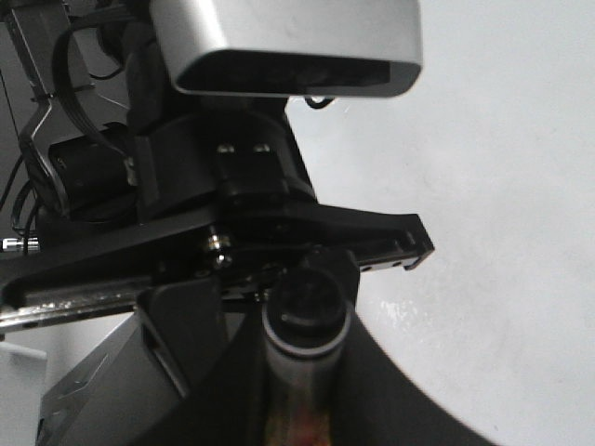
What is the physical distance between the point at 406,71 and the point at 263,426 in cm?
9.7

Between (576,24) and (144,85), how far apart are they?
1.245 ft

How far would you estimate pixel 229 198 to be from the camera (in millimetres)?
140

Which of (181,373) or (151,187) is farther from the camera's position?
(151,187)

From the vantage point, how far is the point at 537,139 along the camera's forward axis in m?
0.359

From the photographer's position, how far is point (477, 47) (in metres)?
0.448

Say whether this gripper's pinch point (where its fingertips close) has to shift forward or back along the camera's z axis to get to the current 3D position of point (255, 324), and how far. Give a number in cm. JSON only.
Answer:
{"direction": "back", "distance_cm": 1.9}

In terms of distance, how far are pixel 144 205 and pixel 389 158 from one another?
0.328 m

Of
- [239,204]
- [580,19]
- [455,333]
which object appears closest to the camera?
[239,204]

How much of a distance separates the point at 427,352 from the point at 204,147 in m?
0.245

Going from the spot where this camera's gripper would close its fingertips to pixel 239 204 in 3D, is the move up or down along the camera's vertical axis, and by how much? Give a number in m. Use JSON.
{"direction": "up", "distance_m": 0.034}

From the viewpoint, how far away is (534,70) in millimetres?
394

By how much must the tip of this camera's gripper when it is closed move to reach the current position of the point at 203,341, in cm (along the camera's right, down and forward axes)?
(-2.9, 0.6, 1.6)

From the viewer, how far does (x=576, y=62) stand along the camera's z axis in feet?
1.220

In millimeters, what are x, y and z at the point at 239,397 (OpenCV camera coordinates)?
(-10, 30, 74)

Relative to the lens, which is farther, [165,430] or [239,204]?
[239,204]

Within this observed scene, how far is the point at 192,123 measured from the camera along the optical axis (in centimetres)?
15.8

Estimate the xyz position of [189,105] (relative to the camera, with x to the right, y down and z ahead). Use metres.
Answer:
(-0.040, -0.038, 0.162)

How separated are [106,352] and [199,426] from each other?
43.3 cm

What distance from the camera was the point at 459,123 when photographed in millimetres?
414

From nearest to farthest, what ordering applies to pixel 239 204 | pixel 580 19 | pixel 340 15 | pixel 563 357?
1. pixel 340 15
2. pixel 239 204
3. pixel 563 357
4. pixel 580 19

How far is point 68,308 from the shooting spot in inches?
5.28

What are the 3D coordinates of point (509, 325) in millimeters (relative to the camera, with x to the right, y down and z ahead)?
(138, 74, 304)

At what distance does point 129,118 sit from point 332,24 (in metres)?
0.099

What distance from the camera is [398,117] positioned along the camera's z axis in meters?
0.465

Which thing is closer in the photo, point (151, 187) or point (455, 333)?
point (151, 187)

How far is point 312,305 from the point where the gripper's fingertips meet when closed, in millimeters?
43
